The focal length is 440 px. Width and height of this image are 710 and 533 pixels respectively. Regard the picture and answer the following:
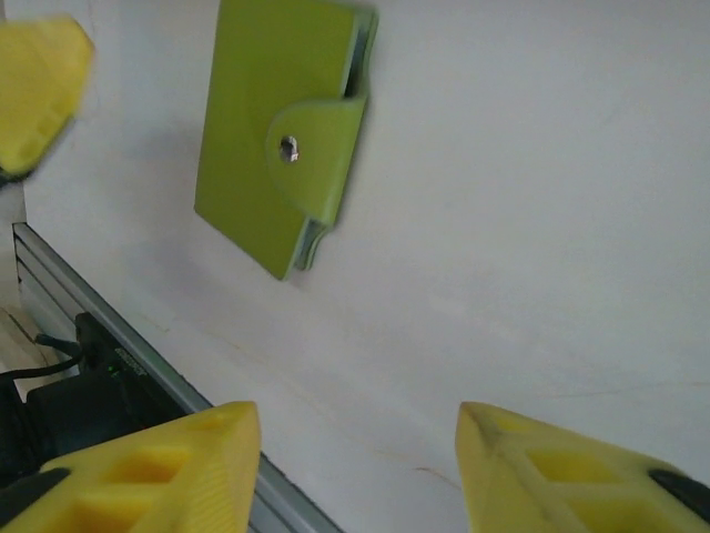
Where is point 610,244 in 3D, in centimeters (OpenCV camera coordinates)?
(6.9, -0.6, 11.5)

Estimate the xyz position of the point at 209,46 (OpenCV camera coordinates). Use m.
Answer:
(-0.071, -0.108, 0.213)

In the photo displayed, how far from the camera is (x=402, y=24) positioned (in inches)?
5.65

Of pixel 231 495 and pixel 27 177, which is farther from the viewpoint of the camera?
pixel 27 177

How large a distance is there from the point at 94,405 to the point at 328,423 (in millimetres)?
202

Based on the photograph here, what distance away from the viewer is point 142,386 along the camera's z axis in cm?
32.0

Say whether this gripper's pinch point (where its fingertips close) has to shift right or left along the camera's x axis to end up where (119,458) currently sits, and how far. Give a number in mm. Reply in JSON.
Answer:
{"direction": "left", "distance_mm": 38}

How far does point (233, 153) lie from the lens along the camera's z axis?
19.0 centimetres

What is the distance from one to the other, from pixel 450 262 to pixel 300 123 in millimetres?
73

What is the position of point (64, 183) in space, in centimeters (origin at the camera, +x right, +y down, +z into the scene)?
(-25.6, -7.3, 38.3)

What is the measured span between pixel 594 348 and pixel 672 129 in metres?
0.06

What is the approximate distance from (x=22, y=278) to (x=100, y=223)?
287 millimetres

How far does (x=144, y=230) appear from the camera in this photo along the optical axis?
0.966 ft

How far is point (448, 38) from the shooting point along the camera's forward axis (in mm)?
134

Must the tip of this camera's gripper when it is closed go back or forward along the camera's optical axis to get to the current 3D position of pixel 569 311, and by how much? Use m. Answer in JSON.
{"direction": "forward", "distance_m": 0.031}

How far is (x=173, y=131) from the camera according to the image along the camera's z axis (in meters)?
0.25

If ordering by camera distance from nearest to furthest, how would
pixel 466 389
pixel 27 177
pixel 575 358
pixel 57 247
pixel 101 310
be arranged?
pixel 575 358 → pixel 466 389 → pixel 27 177 → pixel 101 310 → pixel 57 247

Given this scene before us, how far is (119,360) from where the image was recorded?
34.3cm

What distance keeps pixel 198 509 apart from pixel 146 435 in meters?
0.02

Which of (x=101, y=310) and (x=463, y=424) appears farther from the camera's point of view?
(x=101, y=310)

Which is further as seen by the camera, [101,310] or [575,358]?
[101,310]

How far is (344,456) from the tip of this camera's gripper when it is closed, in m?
0.12

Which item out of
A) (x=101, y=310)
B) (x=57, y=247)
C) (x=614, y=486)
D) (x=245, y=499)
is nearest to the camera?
(x=614, y=486)

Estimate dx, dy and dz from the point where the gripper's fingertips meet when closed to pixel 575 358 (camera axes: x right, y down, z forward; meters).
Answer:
(0.064, -0.007, 0.032)

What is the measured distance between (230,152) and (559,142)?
13.3cm

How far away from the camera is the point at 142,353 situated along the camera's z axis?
0.33 m

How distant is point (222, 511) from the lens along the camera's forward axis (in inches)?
2.82
